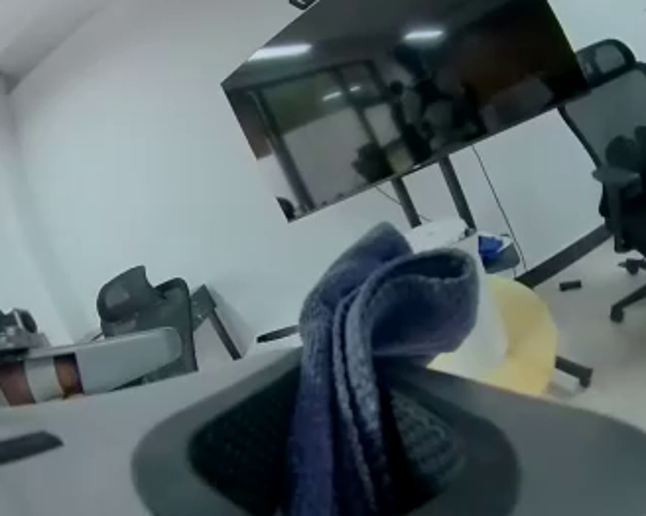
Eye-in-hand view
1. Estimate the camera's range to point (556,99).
Approximately 65.8cm.
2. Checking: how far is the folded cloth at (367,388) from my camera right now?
Approximately 8.6cm.
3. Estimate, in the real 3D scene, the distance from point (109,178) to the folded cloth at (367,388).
Approximately 202.2cm.
